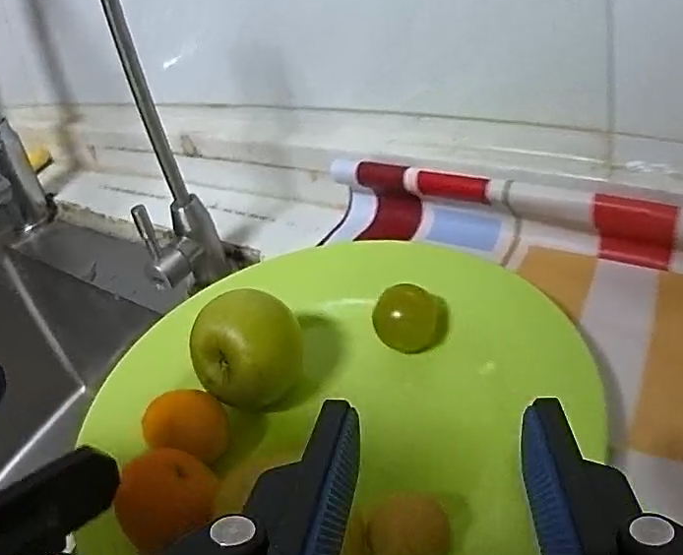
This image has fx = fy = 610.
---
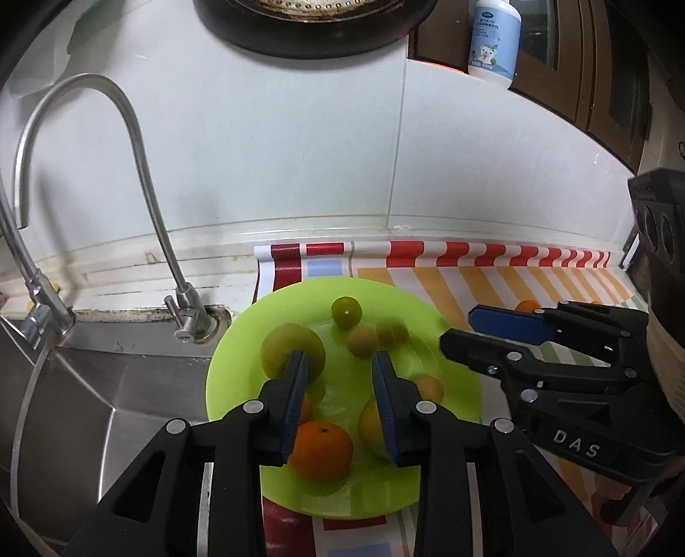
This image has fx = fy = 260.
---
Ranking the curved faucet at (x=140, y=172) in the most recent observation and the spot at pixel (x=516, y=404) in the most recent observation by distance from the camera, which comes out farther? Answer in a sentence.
The curved faucet at (x=140, y=172) in the most recent observation is the more distant one.
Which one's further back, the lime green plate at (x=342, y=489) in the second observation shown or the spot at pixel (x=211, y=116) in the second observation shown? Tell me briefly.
the spot at pixel (x=211, y=116) in the second observation shown
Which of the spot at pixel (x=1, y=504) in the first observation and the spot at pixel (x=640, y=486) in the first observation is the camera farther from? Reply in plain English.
The spot at pixel (x=640, y=486) in the first observation, by depth.
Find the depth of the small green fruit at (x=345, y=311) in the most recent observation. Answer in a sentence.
The camera is 23.3 cm from the small green fruit at (x=345, y=311) in the most recent observation.
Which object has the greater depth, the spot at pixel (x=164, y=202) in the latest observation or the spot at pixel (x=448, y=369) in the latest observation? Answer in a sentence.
That would be the spot at pixel (x=164, y=202) in the latest observation.
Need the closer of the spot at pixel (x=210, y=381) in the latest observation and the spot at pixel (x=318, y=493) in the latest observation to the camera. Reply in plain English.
The spot at pixel (x=318, y=493) in the latest observation, I think.
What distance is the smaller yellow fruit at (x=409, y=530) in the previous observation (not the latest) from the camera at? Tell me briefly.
Close to 17.8 cm.
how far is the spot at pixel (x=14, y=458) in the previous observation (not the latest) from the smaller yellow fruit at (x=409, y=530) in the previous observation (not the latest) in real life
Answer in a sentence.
My estimate is 25.0 cm.
